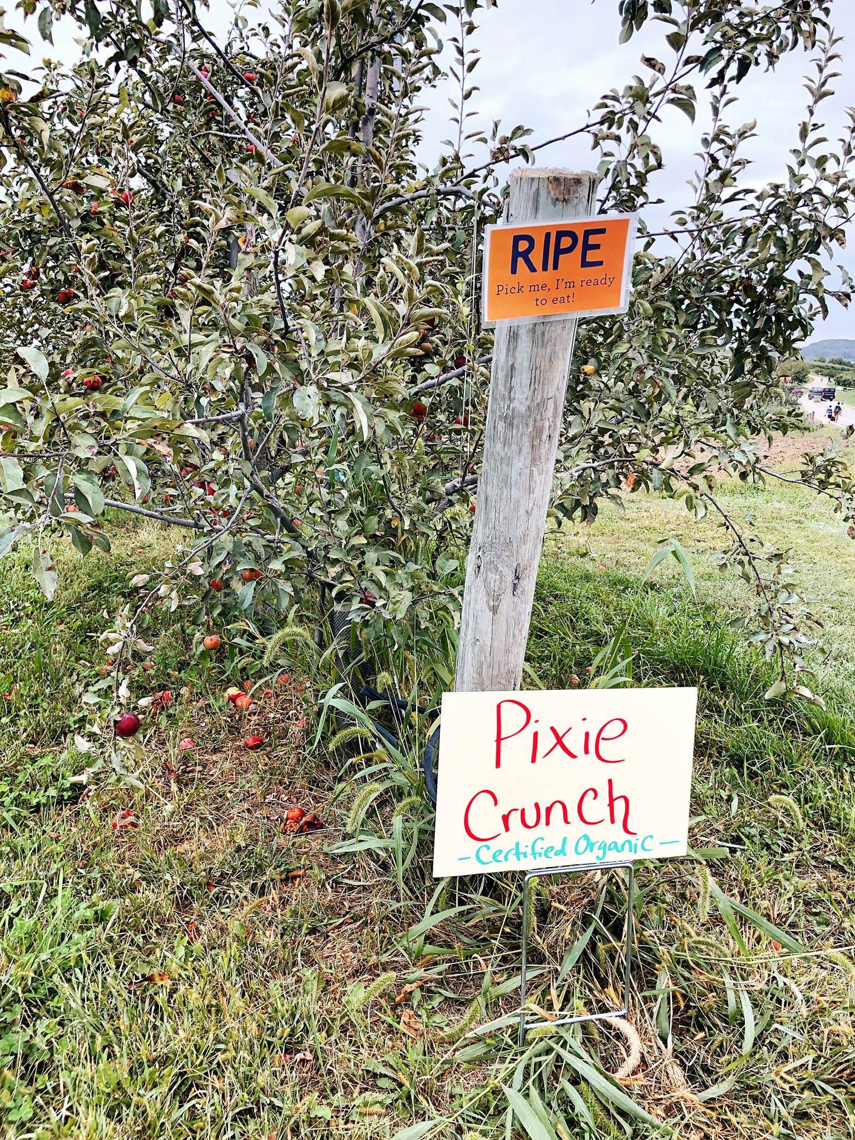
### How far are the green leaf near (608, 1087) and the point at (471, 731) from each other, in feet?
About 2.7 feet

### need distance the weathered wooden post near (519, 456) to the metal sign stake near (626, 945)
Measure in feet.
About 3.9 feet

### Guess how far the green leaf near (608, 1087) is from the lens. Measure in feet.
About 5.9 feet

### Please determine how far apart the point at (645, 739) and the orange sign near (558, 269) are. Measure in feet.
About 3.6 feet

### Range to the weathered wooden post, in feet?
About 6.4 feet

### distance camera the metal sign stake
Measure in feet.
About 6.4 feet

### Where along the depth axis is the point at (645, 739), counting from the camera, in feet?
About 6.4 feet

